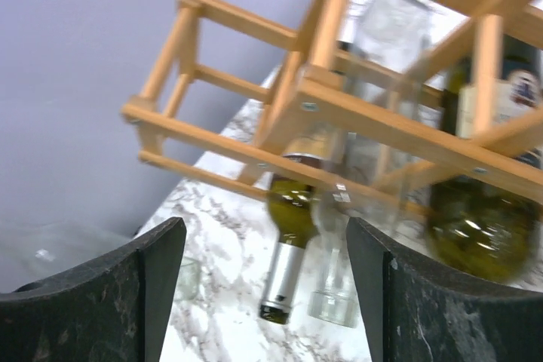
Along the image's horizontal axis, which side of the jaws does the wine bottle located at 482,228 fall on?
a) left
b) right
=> b)
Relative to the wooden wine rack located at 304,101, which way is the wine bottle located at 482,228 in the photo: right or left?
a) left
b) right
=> b)
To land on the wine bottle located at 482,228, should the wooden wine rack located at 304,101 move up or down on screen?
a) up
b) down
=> b)
